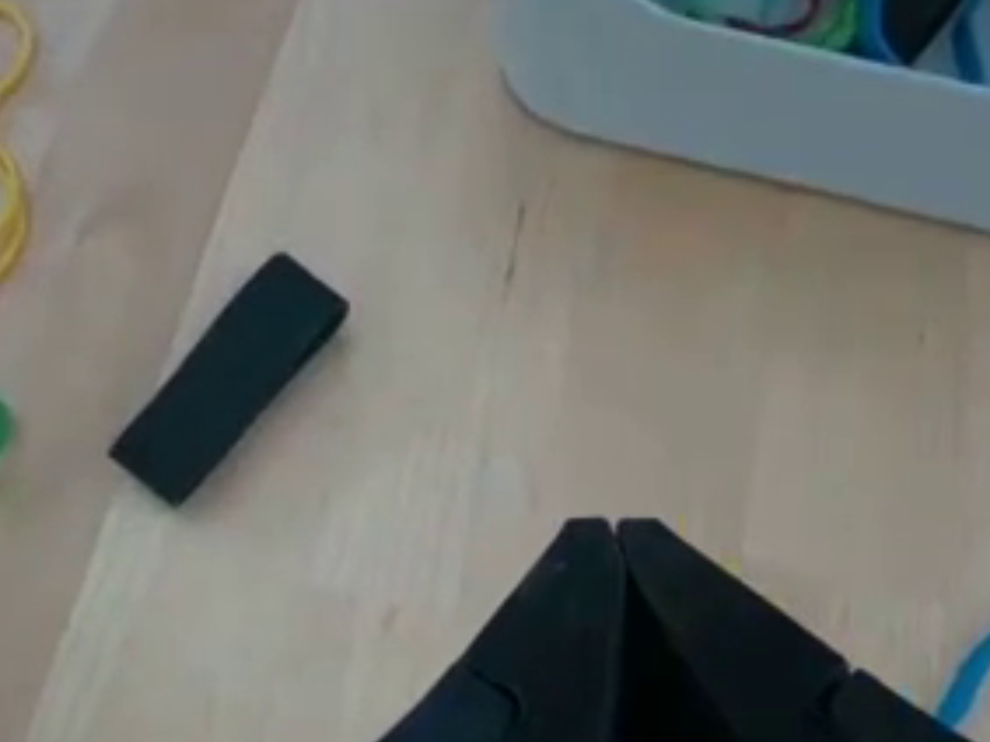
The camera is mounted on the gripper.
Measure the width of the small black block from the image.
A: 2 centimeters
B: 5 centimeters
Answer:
A: 2 centimeters
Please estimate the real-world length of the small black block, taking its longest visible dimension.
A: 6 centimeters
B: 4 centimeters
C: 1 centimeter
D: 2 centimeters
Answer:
A: 6 centimeters
